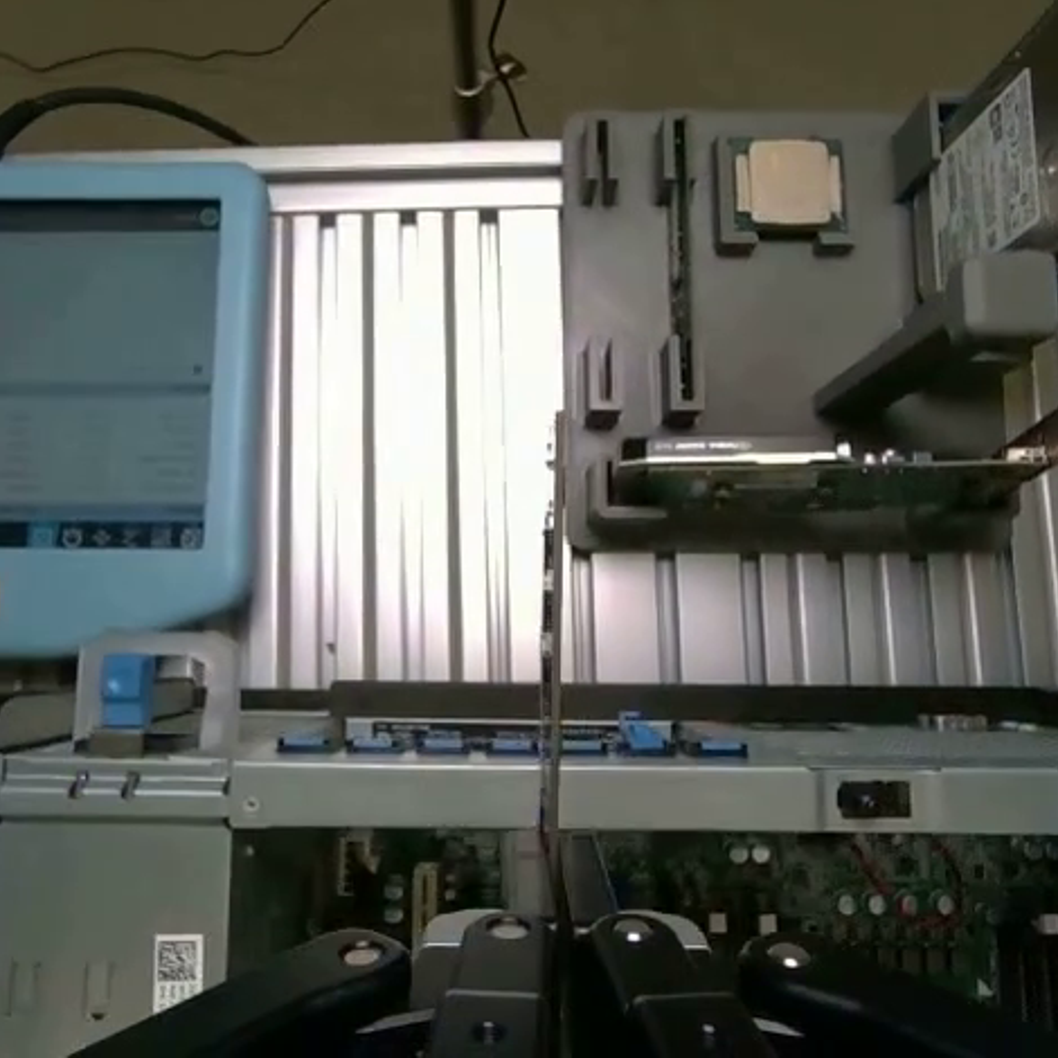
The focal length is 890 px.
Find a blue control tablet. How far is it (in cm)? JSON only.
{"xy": [14, 354], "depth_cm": 39.8}
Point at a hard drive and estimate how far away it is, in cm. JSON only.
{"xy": [1050, 167], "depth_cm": 31.6}
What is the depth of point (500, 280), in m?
0.436
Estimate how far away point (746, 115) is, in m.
0.434
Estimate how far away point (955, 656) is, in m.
0.407
